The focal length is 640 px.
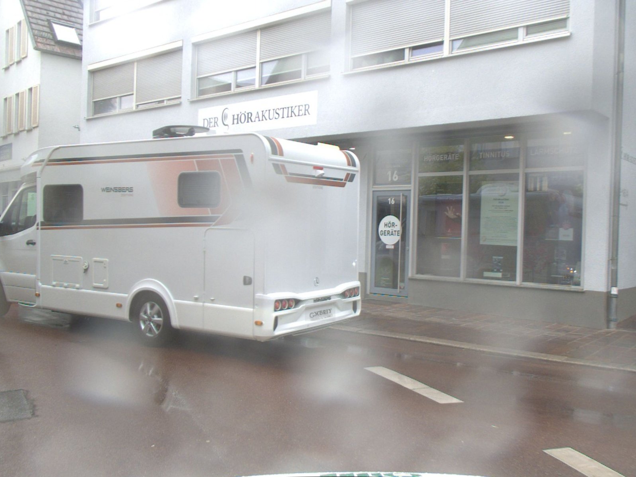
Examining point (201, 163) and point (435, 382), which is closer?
point (435, 382)

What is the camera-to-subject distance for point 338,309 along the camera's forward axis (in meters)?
8.14

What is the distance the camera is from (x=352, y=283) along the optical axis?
8.52 metres

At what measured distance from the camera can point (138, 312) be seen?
28.4 ft

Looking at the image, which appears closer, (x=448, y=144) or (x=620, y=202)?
(x=620, y=202)

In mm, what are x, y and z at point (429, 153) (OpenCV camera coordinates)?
(2499, -1822, 14302)

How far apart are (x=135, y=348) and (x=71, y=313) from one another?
1595 mm

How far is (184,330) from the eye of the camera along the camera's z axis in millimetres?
8142

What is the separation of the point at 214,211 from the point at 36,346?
294 cm

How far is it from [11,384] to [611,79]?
10.4 metres

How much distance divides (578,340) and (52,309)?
310 inches

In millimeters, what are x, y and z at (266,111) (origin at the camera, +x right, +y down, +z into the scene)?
(-1188, -2789, 14760)

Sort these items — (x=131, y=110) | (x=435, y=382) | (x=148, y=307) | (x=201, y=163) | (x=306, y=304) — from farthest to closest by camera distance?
(x=131, y=110) > (x=148, y=307) > (x=201, y=163) > (x=306, y=304) > (x=435, y=382)

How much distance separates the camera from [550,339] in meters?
9.61

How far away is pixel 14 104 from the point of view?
2534 centimetres

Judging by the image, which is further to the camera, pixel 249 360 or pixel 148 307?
pixel 148 307

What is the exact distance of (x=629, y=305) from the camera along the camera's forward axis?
11.7 meters

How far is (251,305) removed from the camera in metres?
7.54

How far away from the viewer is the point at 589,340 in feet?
31.1

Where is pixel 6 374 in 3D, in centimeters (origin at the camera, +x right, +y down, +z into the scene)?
(-490, 204, 1027)

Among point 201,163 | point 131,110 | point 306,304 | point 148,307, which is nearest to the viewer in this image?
point 306,304

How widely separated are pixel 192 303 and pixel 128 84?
40.5 feet

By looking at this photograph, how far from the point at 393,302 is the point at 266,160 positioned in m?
6.74
